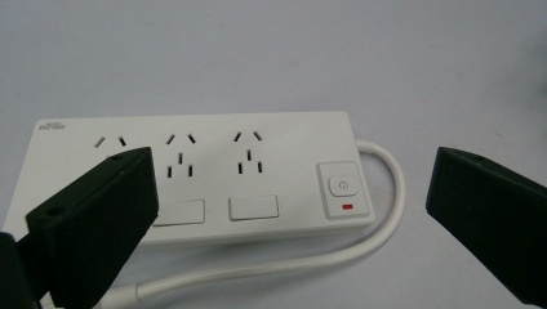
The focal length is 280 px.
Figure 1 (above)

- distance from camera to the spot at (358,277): 18.0cm
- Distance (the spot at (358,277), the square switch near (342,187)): 6.0cm
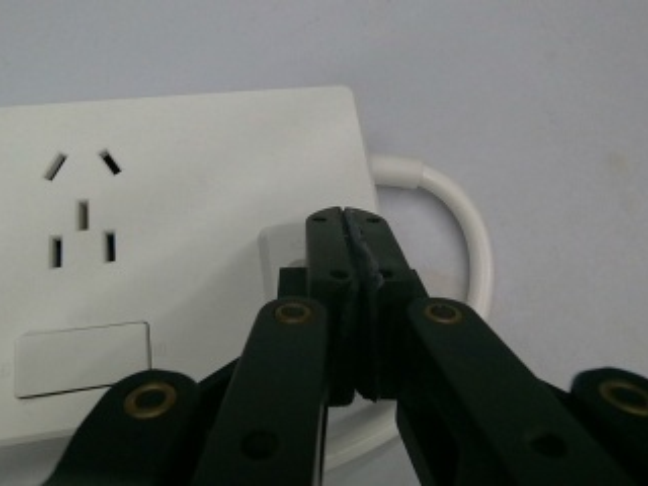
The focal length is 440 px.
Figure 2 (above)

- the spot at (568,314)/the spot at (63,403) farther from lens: The spot at (568,314)
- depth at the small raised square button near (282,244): 11.2cm
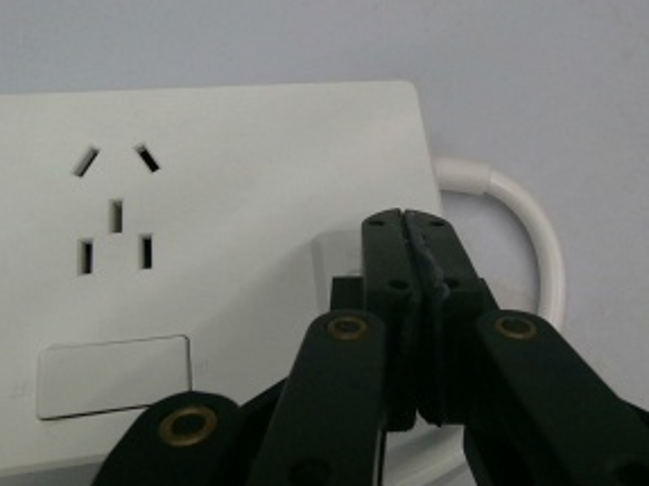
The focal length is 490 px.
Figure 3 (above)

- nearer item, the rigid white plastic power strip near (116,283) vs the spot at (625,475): The spot at (625,475)
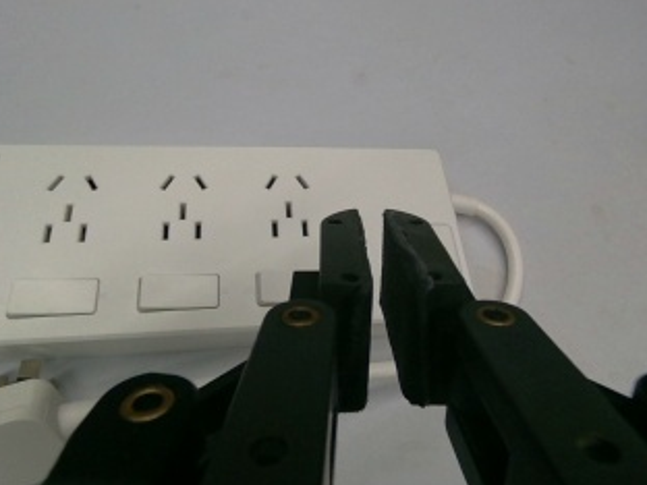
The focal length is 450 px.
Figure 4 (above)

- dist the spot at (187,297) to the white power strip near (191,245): 2.2cm
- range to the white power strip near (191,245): 18.4cm
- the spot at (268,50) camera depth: 27.0cm
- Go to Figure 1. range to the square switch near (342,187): 17.9cm
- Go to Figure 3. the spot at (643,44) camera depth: 16.8cm
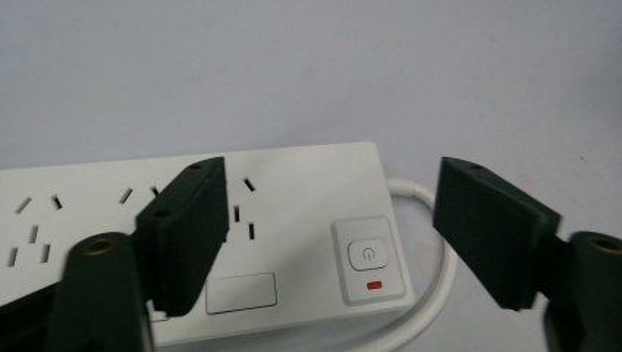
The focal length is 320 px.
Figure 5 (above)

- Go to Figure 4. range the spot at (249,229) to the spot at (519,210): 14.5cm
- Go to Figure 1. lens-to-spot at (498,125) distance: 25.2cm
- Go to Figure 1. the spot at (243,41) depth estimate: 26.7cm
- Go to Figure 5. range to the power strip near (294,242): 14.7cm
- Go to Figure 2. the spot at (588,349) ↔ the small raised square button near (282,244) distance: 10.4cm
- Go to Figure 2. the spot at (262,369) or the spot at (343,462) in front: The spot at (262,369)
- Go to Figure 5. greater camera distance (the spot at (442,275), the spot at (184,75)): The spot at (184,75)
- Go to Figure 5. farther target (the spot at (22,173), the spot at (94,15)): The spot at (94,15)
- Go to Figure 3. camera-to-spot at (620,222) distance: 14.7cm
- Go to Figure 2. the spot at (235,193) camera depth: 11.6cm
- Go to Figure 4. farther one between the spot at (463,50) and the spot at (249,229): The spot at (463,50)
